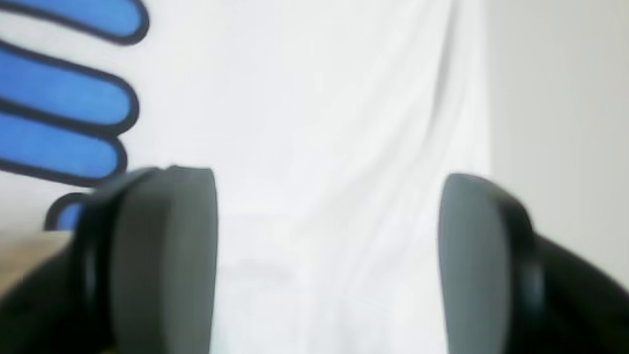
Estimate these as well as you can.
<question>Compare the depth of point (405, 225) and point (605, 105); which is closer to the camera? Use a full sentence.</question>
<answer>Looking at point (405, 225) and point (605, 105), the camera sits closer to point (405, 225).</answer>
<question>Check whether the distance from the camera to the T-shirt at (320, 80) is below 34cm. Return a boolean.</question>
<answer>True</answer>
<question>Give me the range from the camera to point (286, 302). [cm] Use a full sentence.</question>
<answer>The camera is separated from point (286, 302) by 21.5cm.</answer>
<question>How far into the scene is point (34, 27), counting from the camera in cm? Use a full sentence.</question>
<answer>Point (34, 27) lies at roughly 19.1cm from the camera.</answer>
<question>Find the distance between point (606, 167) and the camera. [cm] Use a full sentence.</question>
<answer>The scene depth at point (606, 167) is 29.3cm.</answer>
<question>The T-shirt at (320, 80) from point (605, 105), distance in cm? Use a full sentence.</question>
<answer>The real-world distance between the T-shirt at (320, 80) and point (605, 105) is approximately 14.7cm.</answer>
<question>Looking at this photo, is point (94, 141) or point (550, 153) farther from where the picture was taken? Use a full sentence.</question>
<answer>Between point (94, 141) and point (550, 153), the one lying at greater depth is point (550, 153).</answer>
